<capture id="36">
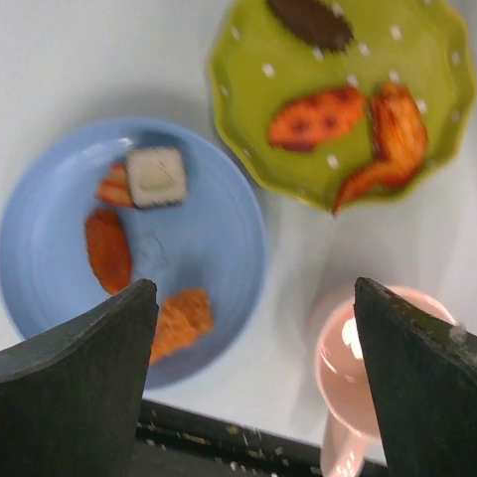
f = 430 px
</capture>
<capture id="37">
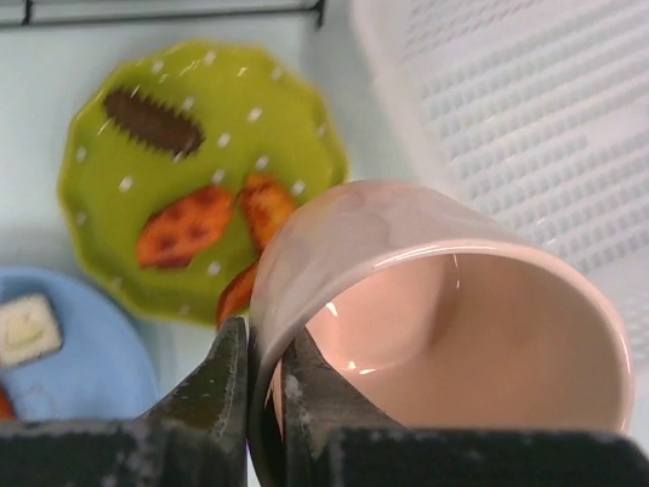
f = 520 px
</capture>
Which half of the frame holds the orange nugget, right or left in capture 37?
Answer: left
